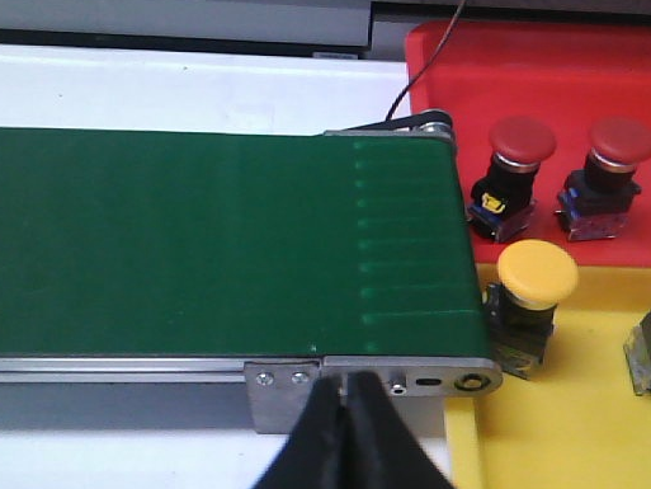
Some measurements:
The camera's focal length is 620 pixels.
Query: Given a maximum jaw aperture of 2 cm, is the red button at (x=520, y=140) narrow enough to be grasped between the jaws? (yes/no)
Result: no
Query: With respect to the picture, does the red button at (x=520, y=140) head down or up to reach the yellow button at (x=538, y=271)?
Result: down
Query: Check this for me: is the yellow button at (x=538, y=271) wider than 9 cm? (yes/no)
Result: no
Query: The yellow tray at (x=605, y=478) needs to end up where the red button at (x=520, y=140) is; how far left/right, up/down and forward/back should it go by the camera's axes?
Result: left 2.9 cm, then up 17.5 cm, then forward 4.4 cm
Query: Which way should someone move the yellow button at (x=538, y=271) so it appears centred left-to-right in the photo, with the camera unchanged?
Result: left
